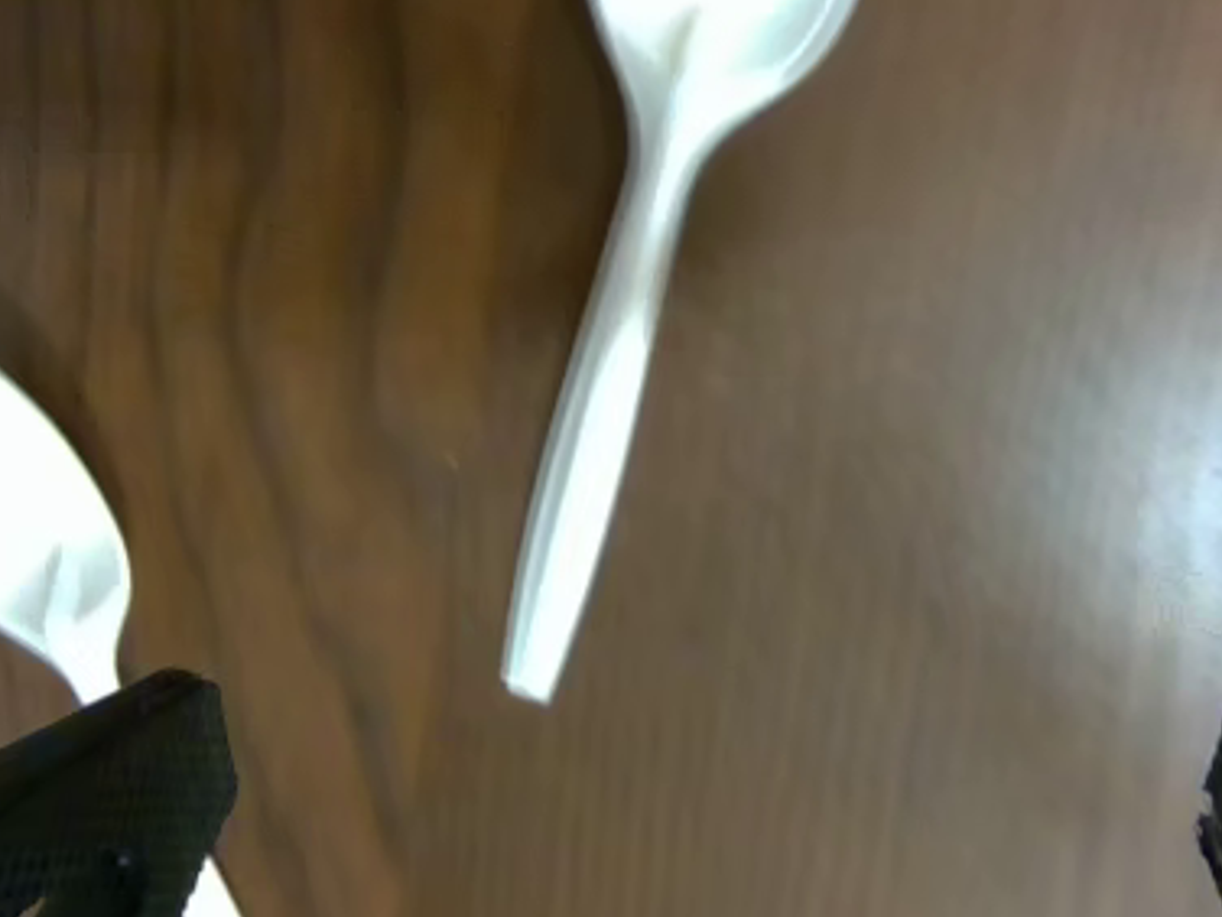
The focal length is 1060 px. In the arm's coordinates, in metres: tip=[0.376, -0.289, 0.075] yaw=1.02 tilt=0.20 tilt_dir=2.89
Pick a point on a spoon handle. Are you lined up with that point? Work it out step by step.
Spoon handle: pixel (609, 362)
Where the gripper would land: (744, 475)
Error right in the image ≈ -0.022 m
Error up in the image ≈ 0.019 m
Image right, in the arm's axes = (cos(yaw), sin(yaw)) = (cos(1.02), sin(1.02)) = (0.523, 0.852)
Image up, in the arm's axes = (-sin(yaw), cos(yaw)) = (-0.852, 0.523)
Move = error right · image right + error up · image up = -0.022 · (0.523, 0.852) + 0.019 · (-0.852, 0.523) = (-0.028, -0.009) m
New position = tip + move = (0.376, -0.289) + (-0.028, -0.009) = (0.348, -0.298) m
Length of the move = √((-0.028)² + (-0.009)²) = 0.029 m
Lined up (within 0.02 m)? 0.029 ≥ 0.02, so no
